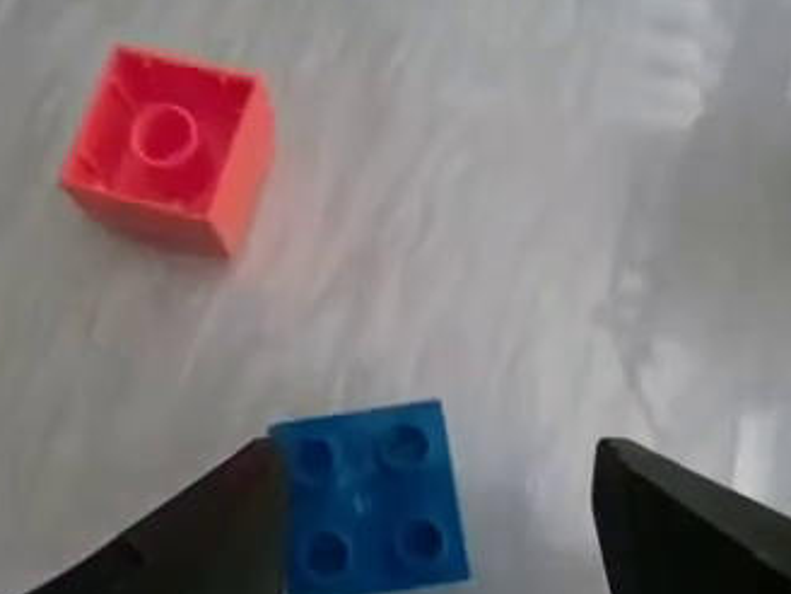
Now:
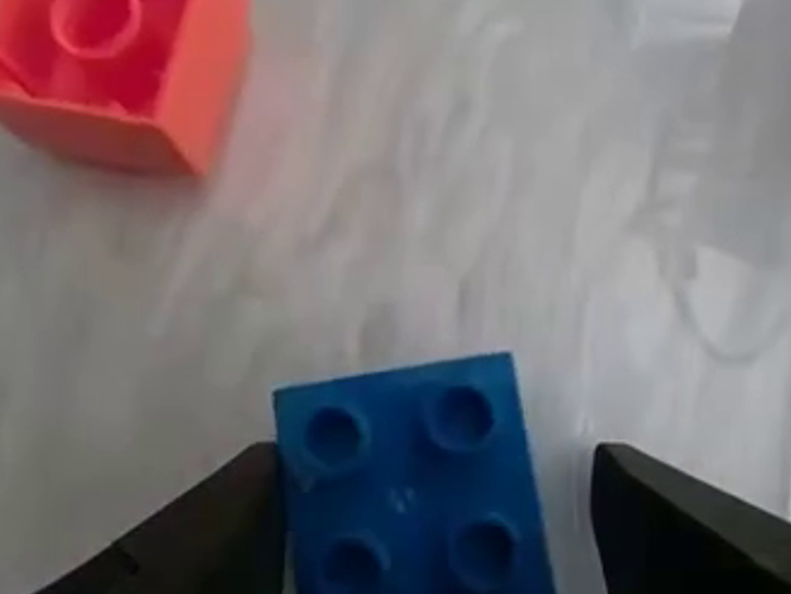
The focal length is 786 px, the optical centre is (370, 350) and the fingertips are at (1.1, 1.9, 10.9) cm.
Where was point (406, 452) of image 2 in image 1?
[367, 470]
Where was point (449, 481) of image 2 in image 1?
[397, 492]
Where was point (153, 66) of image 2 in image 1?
[203, 175]
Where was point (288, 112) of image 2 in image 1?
[299, 211]
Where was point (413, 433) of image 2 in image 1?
[372, 457]
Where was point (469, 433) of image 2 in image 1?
[410, 458]
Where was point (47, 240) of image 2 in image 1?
[102, 296]
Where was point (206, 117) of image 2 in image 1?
[241, 215]
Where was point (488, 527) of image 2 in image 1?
[423, 525]
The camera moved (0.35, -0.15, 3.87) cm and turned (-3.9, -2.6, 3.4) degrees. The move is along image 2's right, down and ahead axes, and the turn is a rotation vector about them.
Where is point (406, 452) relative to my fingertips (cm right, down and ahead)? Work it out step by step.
Match in image 1: (367, 470)
Lens distortion: small
Without the rotation = (367, 470) rotated by (3.9, 2.6, -3.4) degrees = (408, 415)
Parallax in y = 415 − 452 = -37 px
Pixels from centre = 415 − 350 = 65 px
Depth = (focal length × move down − pixels from centre × move ahead) / parallax = (786 × (-0.15) − 65 × 3.87) / (-37) = (-117.9 − 251.55) / (-37) = -369.45 / (-37) = 10.0 cm
Right of the camera = (x − centre x) × depth / focal length = (406 − 370) × 10.0 / 786 = 0.5 cm
Down from the camera = (y − centre y) × depth / focal length = (452 − 350) × 10.0 / 786 = 1.3 cm
From the fingertips = (right, down, depth) − fingertips = (0.5, 1.3, 10.0) − (1.1, 1.9, 10.9) = (-0.6, -0.6, -0.9) cm
Would the fingertips close on that exact spot? yes
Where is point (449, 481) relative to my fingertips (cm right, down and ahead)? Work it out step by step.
Match in image 1: (397, 492)
Lens distortion: small
Without the rotation = (397, 492) rotated by (3.9, 2.6, -3.4) degrees = (439, 435)
Parallax in y = 435 − 481 = -46 px
Pixels from centre = 435 − 350 = 85 px
Depth = (focal length × move down − pixels from centre × move ahead) / parallax = (786 × (-0.15) − 85 × 3.87) / (-46) = (-117.9 − 328.95) / (-46) = -446.85 / (-46) = 9.7 cm
Right of the camera = (x − centre x) × depth / focal length = (449 − 370) × 9.7 / 786 = 1.0 cm
Down from the camera = (y − centre y) × depth / focal length = (481 − 350) × 9.7 / 786 = 1.6 cm
From the fingertips = (right, down, depth) − fingertips = (1.0, 1.6, 9.7) − (1.1, 1.9, 10.9) = (-0.1, -0.3, -1.2) cm
Would the fingertips close on that exact spot? yes
